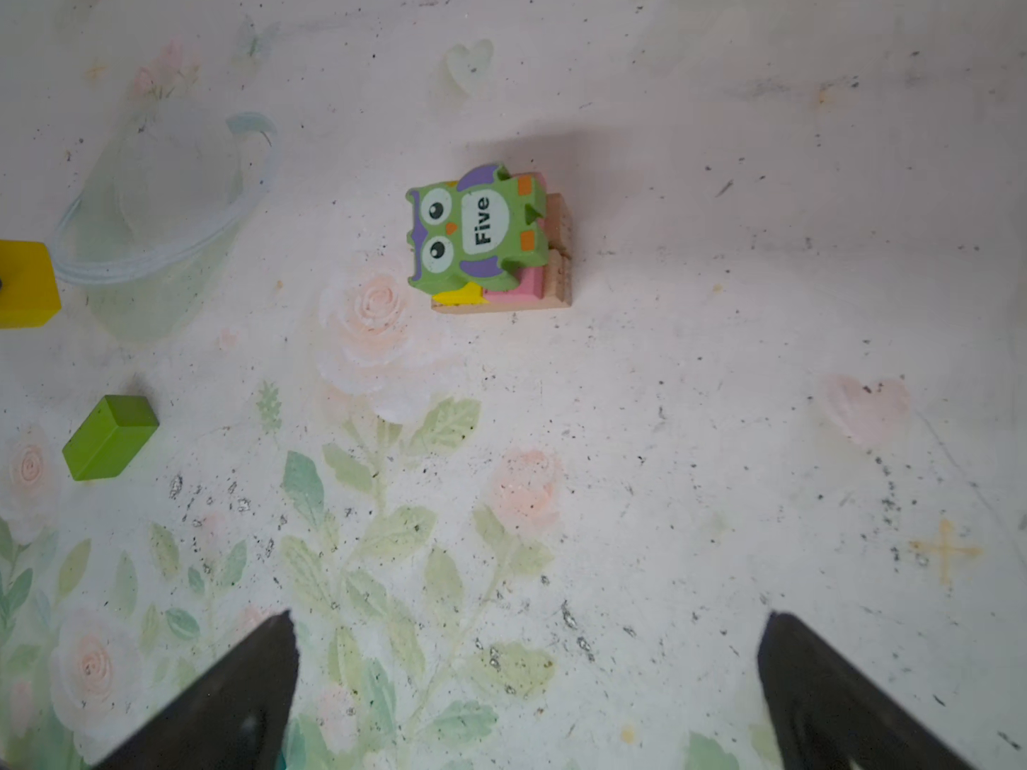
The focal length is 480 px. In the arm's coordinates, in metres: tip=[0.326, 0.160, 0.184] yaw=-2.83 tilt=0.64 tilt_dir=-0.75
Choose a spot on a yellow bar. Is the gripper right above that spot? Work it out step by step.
Yellow bar: pixel (454, 294)
Spot straight below the gripper: (635, 496)
Offset right in the image: about -0.086 m
Offset up in the image: about 0.100 m
Image right, in the arm's axes = (cos(yaw), sin(yaw)) = (cos(-2.83), sin(-2.83)) = (-0.952, -0.307)
Image up, in the arm's axes = (-sin(yaw), cos(yaw)) = (0.307, -0.952)
Move = offset right * image right + offset up * image up = -0.086 * (-0.952, -0.307) + 0.100 * (0.307, -0.952) = (0.113, -0.069) m
New position = tip + move = (0.326, 0.160) + (0.113, -0.069) = (0.439, 0.091) m
Distance to move = sqrt(0.113^2 + (-0.069)^2) = 0.132 m
Lined up (within 0.02 m)? 0.132 >= 0.02, so no
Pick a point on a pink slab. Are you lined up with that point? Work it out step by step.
Pink slab: pixel (529, 284)
Spot straight below the gripper: (635, 496)
Offset right in the image: about -0.045 m
Offset up in the image: about 0.103 m
Image right, in the arm's axes = (cos(yaw), sin(yaw)) = (cos(-2.83), sin(-2.83)) = (-0.952, -0.307)
Image up, in the arm's axes = (-sin(yaw), cos(yaw)) = (0.307, -0.952)
Move = offset right * image right + offset up * image up = -0.045 * (-0.952, -0.307) + 0.103 * (0.307, -0.952) = (0.074, -0.084) m
New position = tip + move = (0.326, 0.160) + (0.074, -0.084) = (0.400, 0.076) m
Distance to move = sqrt(0.074^2 + (-0.084)^2) = 0.112 m
Lined up (within 0.02 m)? 0.112 >= 0.02, so no
